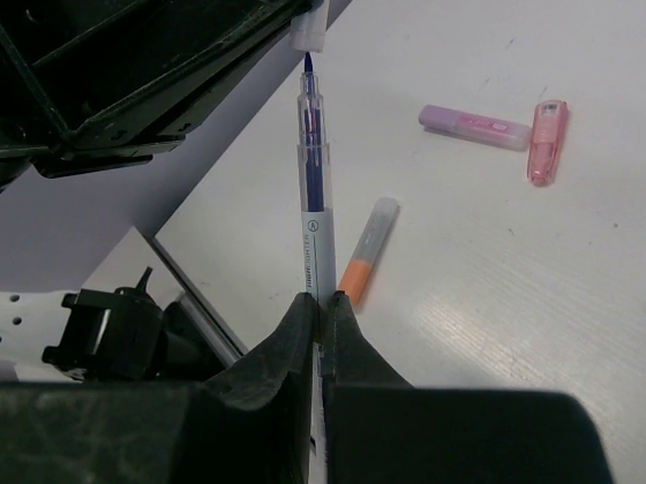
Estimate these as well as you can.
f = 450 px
pixel (x=242, y=179) depth - 61.3 cm
pixel (x=287, y=178) z-depth - 56.4 cm
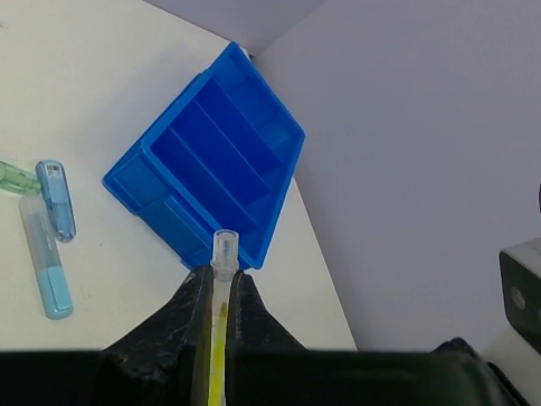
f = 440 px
pixel (x=456, y=288) depth - 74.2 cm
pixel (x=455, y=6) z-depth - 75.7 cm
